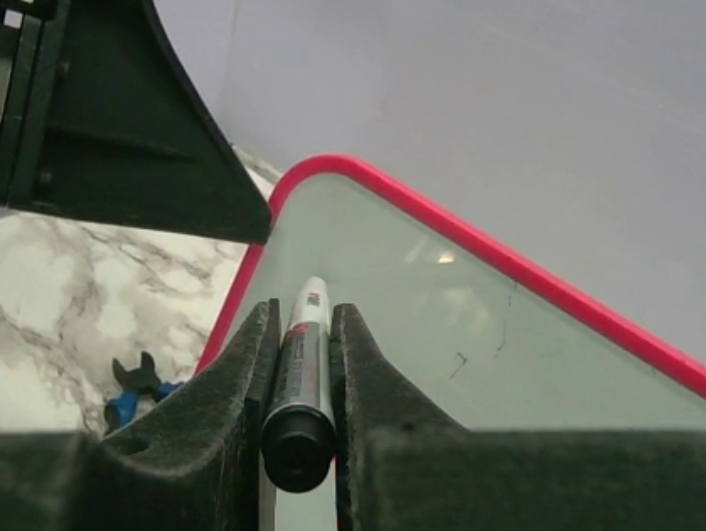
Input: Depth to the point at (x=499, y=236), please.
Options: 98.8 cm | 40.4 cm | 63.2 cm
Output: 63.2 cm
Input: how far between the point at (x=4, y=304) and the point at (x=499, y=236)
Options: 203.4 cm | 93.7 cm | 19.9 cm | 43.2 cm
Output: 43.2 cm
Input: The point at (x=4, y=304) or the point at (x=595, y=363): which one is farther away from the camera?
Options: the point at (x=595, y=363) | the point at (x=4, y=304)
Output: the point at (x=4, y=304)
